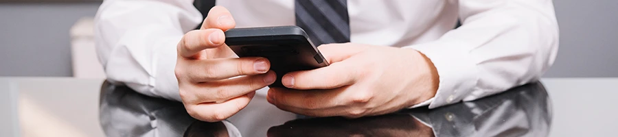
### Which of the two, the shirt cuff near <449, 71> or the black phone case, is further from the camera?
shirt cuff

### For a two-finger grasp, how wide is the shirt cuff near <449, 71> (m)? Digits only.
0.070

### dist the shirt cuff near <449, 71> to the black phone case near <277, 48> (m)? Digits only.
0.276

